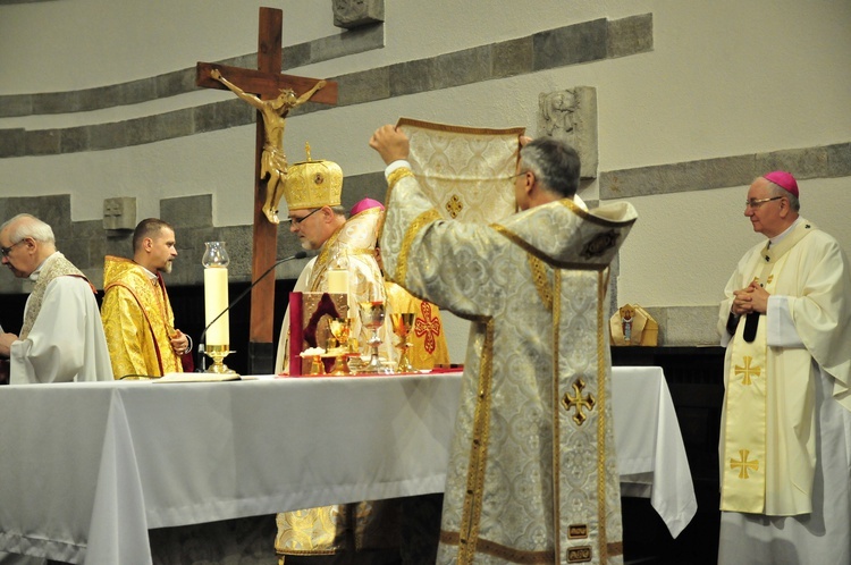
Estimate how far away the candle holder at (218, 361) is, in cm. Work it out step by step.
Edges: (204, 351), (234, 352)
Real size ≈ 9.5 cm
Apparent size = √((234 - 204)² + (352 - 351)²) = 30 px
Focal length ≈ 1090 px
Depth = focal length × real size / apparent size = 1090 × 9.5 / 30 = 345.2 cm
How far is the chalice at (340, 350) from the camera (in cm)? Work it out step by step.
Edges: (338, 319), (340, 376)
Real size ≈ 18.8 cm
Apparent size = √((340 - 338)² + (376 - 319)²) = 57 px
Depth = focal length × real size / apparent size = 1090 × 18.8 / 57 = 359.5 cm
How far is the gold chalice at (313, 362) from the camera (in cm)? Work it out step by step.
Edges: (312, 347), (312, 376)
Real size ≈ 9.4 cm
Apparent size = 376 - 347 = 29 px
Depth = focal length × real size / apparent size = 1090 × 9.4 / 29 = 353.3 cm
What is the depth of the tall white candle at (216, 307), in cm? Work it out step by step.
Edges: (215, 267), (217, 346)
Real size ≈ 25.1 cm
Apparent size = √((217 - 215)² + (346 - 267)²) = 79 px
Depth = focal length × real size / apparent size = 1090 × 25.1 / 79 = 346.3 cm
